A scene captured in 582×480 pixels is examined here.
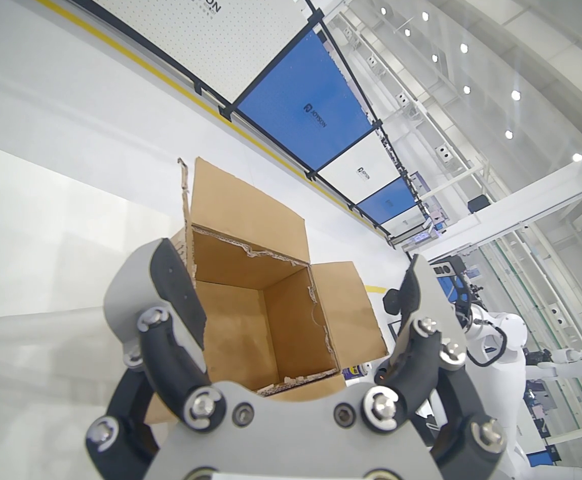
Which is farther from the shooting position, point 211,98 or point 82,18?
point 211,98

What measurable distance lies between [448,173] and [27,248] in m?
6.870

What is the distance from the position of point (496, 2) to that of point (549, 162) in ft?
10.272

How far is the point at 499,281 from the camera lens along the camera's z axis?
18.311 ft

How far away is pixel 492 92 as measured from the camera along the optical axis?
4714 millimetres

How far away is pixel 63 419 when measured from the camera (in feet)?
0.838

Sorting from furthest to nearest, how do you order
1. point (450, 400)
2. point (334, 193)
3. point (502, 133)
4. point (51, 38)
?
1. point (502, 133)
2. point (334, 193)
3. point (51, 38)
4. point (450, 400)

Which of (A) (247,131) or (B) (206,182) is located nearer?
(B) (206,182)

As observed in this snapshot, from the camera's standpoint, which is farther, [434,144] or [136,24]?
[434,144]

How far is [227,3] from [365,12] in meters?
5.770

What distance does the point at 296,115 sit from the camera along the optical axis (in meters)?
2.567

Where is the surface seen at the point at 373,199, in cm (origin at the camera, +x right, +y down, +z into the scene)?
(144.9, -70.7, 424.0)

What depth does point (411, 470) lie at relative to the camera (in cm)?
4.9

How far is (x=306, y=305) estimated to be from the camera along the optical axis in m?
0.543

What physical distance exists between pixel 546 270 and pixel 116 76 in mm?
7796

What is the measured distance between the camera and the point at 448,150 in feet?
18.399

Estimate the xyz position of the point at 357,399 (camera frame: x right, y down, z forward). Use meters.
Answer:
(0.017, 0.041, 0.060)

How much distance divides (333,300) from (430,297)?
1.558ft

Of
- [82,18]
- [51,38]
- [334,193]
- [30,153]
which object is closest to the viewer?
[30,153]

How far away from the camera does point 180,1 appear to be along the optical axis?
5.105 feet

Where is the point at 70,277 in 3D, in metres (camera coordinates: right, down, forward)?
(-0.315, 0.053, 0.331)

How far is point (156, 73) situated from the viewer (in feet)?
5.911

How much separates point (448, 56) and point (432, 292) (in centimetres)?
734.8
